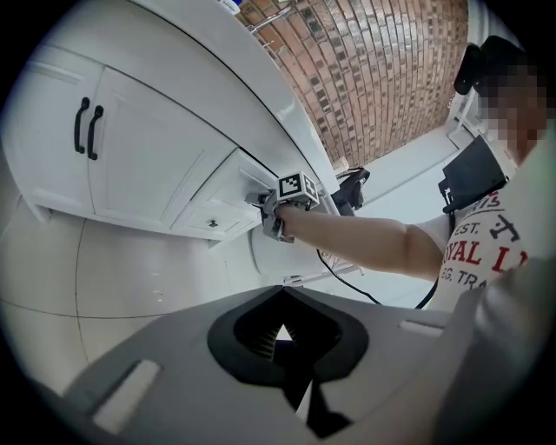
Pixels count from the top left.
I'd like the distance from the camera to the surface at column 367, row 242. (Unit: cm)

20.2 centimetres, roughly.

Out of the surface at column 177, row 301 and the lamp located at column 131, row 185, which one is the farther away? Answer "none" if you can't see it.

none

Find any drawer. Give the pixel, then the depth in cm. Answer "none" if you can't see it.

column 232, row 181, 34.1 centimetres

